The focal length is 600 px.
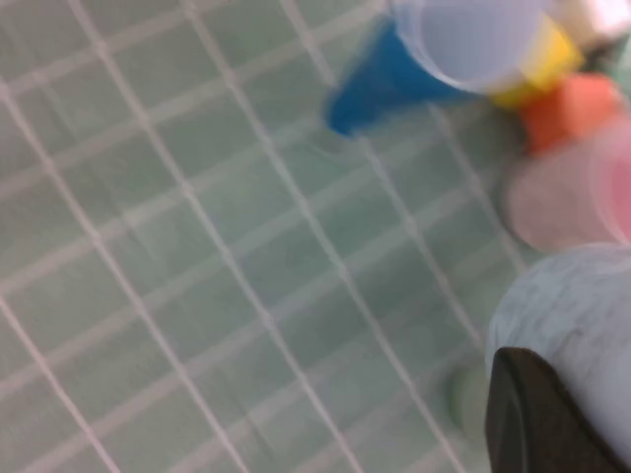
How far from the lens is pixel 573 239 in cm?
31.0

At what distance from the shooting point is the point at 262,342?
314mm

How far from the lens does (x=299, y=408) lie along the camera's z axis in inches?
12.50

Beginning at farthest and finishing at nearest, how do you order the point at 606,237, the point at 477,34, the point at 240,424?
the point at 240,424 > the point at 606,237 > the point at 477,34

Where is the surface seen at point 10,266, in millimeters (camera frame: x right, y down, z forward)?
(-144, 11, 283)

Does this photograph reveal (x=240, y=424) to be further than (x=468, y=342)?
No

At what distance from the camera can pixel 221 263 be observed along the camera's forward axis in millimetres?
312

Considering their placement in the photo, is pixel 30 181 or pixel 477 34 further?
pixel 30 181

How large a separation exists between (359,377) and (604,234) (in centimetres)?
14.4

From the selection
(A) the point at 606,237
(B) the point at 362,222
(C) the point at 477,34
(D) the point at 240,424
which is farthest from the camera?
(B) the point at 362,222

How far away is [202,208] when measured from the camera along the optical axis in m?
0.31

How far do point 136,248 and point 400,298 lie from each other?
146mm

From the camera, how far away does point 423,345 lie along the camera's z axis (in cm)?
34.2

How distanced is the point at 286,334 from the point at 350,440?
0.07 m

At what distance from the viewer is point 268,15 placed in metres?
0.33

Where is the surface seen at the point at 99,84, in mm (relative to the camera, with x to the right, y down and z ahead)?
(-110, -80, 303)

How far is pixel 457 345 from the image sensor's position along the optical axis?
0.35 metres

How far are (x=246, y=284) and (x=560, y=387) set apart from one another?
0.23 metres

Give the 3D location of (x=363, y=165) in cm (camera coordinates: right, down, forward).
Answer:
(2.6, -4.5, 34.1)

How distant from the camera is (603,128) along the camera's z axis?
28.7 centimetres

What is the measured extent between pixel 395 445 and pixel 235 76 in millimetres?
220

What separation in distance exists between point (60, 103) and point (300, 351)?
0.17 metres

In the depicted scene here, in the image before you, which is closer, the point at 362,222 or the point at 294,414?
the point at 294,414
